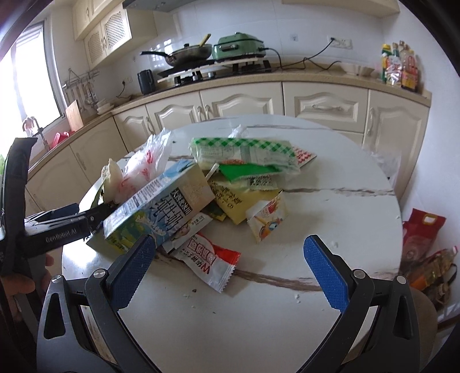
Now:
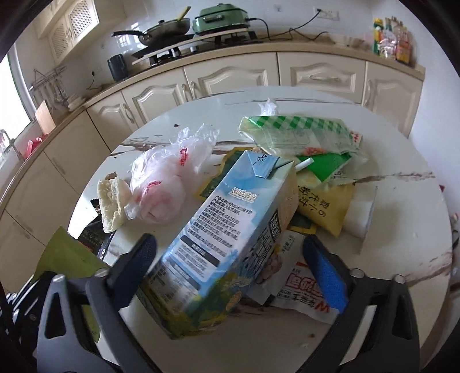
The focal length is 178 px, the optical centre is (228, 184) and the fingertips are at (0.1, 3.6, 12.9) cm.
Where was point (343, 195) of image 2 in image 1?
[260, 197]
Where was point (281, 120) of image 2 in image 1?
[215, 140]
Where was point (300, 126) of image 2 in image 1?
[229, 145]
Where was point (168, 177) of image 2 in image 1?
[139, 170]
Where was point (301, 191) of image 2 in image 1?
[221, 189]
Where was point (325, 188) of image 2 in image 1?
[246, 191]
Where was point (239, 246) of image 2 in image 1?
[149, 199]
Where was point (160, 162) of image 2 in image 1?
[137, 160]
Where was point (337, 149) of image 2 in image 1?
[263, 162]
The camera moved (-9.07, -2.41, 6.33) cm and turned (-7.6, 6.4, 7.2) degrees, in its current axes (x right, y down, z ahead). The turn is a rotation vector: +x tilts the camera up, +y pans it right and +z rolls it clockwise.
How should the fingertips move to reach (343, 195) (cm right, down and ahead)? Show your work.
In image 1: (260, 197)
Lens distortion: too large to triangulate
Estimated depth ≈ 13.6 cm
Right of the camera ≈ 10.5 cm
Down from the camera ≈ 1.0 cm
From the fingertips = (right, down, depth) - fingertips = (10.5, 1.0, 13.6) - (0.1, 3.6, 12.9) = (10.4, -2.6, 0.7) cm
Would closing now pinch that exact spot? no
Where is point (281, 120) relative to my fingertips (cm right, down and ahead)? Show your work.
In image 1: (215, 140)
Lens distortion: small
Without the rotation = (215, 140) rotated by (7.6, -6.4, -7.2) degrees = (186, 116)
Disparity in x = 186 - 281 = -95 px
Pixels from centre = 186 - 228 = -42 px
Depth = (focal length · move right - pixels from centre · move ahead) / disparity = (178 · (-9.07) - (-42) · 6.33) / (-95) = (-1614.46 - (-265.86)) / (-95) = -1348.6 / (-95) = 14.2 cm
Right of the camera ≈ 4.6 cm
Down from the camera ≈ -5.5 cm
From the fingertips = (right, down, depth) - fingertips = (4.6, -5.5, 14.2) - (0.1, 3.6, 12.9) = (4.5, -9.1, 1.3) cm
Would closing now pinch that exact spot? no
